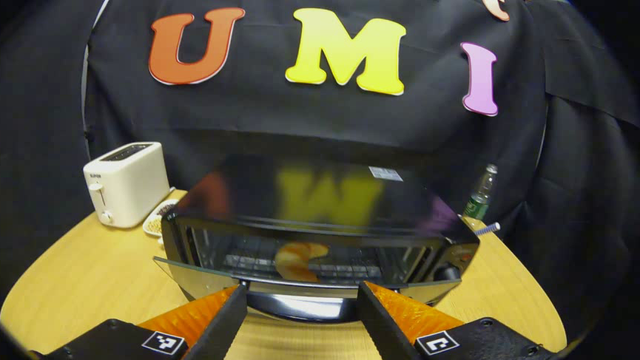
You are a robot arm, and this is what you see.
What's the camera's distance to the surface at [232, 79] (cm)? 55.5
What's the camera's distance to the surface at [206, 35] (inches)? 19.5
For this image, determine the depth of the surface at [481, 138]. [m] 0.647
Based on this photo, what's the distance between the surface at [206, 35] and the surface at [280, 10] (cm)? 22.4
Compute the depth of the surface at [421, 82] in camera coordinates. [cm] 59.7
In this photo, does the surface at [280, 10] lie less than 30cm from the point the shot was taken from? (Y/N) N.
